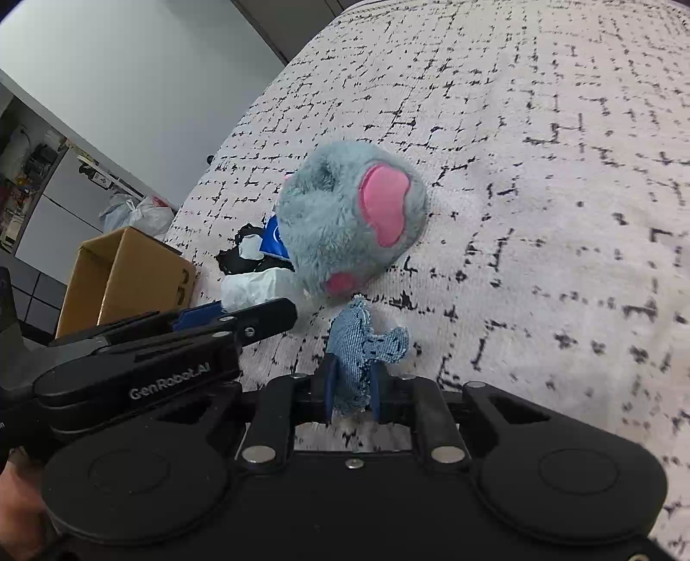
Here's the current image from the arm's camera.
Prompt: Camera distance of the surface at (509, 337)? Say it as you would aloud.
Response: Fourteen centimetres

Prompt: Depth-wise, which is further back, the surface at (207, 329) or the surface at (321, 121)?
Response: The surface at (321, 121)

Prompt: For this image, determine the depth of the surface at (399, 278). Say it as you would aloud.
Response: Nineteen centimetres

